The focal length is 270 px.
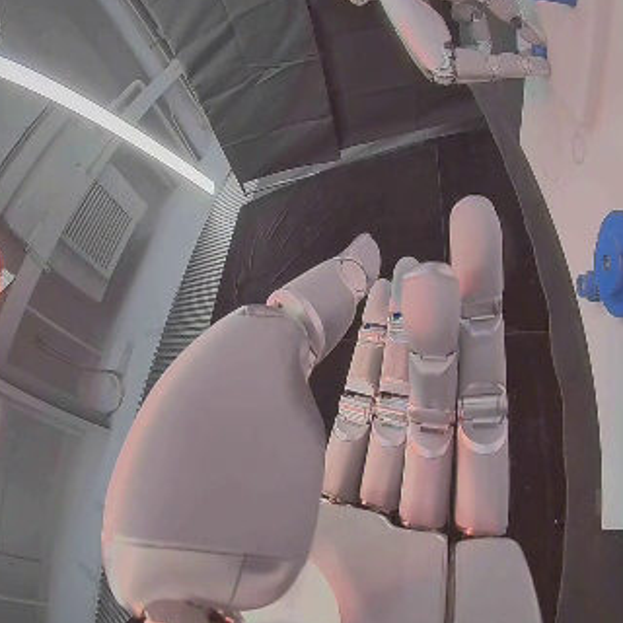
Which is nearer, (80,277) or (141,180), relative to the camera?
(80,277)

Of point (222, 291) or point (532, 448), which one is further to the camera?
point (222, 291)

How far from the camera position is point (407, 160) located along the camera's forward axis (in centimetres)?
107.7

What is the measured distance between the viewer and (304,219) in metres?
1.227

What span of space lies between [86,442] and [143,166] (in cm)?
189.2

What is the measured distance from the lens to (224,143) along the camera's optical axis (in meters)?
1.360

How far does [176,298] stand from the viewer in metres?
1.508

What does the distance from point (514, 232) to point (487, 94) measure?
0.501 metres

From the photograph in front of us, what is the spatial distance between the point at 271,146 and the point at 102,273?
1418 mm

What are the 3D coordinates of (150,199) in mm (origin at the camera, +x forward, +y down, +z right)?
(2047, -826, -1404)

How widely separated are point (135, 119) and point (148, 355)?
159.2 centimetres

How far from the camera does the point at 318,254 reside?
3.533 ft

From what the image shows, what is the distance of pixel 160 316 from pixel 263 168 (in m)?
0.981

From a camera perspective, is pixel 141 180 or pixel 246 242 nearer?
pixel 246 242

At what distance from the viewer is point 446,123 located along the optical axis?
1.038 metres

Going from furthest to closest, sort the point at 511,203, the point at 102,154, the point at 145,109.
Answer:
the point at 145,109
the point at 102,154
the point at 511,203

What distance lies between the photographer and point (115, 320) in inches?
65.89

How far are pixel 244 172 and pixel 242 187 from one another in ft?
0.608

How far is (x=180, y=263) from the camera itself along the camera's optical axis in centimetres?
172.1

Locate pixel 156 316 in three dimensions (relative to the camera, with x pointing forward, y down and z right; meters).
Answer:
(1.575, 0.005, -1.015)

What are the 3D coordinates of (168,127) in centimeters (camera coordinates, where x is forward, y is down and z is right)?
(222.8, -150.3, -140.0)

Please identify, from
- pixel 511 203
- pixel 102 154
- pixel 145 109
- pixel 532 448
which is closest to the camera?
pixel 532 448

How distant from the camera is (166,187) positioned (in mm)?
2198
